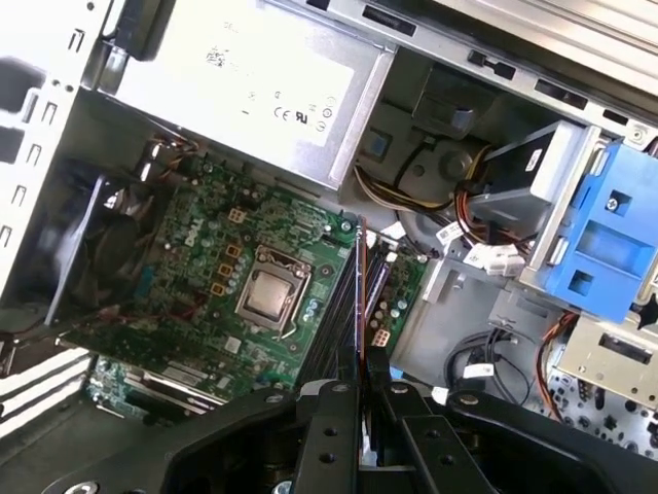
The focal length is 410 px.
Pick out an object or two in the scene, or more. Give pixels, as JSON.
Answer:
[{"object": "ram", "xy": [362, 298]}]

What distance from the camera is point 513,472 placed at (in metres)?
0.096

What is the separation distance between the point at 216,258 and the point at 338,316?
120mm

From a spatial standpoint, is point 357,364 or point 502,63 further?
point 502,63

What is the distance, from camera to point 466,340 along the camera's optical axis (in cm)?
37.4

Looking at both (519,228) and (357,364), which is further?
(519,228)

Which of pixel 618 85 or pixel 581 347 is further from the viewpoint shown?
pixel 581 347

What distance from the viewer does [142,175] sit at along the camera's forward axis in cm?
30.4

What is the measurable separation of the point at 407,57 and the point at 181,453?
0.208 meters

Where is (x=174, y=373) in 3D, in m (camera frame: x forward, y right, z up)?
(0.307, -0.118, -0.092)

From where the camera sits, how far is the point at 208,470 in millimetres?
90

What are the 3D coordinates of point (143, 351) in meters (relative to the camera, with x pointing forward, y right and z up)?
(0.320, -0.148, -0.079)

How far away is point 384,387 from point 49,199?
0.200 metres

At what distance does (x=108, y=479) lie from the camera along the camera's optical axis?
3.01 inches

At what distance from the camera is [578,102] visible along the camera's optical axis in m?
0.201

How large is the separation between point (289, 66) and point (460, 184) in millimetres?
152

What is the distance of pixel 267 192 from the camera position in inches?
14.11

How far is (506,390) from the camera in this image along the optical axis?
343 millimetres
